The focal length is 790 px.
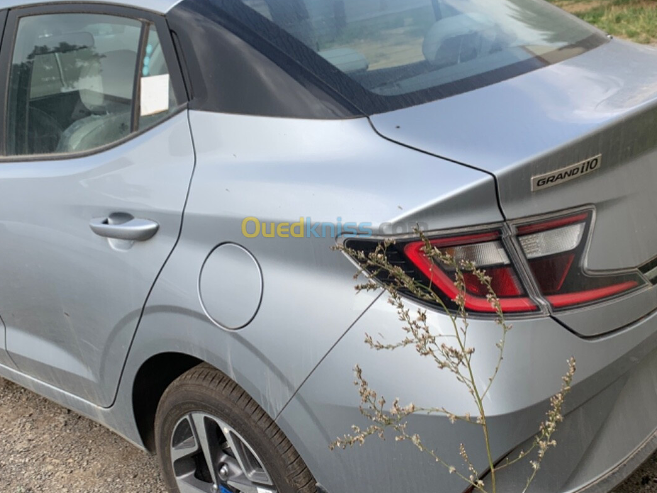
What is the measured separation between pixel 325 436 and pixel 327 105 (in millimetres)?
766

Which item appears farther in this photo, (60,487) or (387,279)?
(60,487)

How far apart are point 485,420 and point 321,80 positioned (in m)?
0.91

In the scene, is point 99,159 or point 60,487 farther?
point 60,487

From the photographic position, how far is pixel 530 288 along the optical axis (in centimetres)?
161

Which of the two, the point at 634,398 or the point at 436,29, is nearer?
the point at 634,398

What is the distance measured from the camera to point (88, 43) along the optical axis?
2459 millimetres

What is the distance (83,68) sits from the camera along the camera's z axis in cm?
246

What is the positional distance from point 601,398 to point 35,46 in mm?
2076

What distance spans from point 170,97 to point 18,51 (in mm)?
856

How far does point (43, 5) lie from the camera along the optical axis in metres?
2.59

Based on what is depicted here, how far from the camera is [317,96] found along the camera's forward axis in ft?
6.20

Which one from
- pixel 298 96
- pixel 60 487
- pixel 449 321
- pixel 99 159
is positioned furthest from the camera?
pixel 60 487

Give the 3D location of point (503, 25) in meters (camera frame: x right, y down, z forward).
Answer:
(0.55, -0.69, 2.45)

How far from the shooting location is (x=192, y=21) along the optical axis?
212 cm

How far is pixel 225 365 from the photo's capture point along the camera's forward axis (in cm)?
194

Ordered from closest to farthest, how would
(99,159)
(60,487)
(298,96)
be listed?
1. (298,96)
2. (99,159)
3. (60,487)

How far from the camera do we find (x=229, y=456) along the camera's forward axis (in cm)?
215

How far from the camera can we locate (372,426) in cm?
167

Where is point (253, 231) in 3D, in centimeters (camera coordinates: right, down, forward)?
(-17, -4, 184)

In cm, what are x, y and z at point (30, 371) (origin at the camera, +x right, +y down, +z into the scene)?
(-104, 44, 278)

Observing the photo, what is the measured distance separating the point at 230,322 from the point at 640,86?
3.91ft

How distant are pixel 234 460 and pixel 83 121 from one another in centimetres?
113
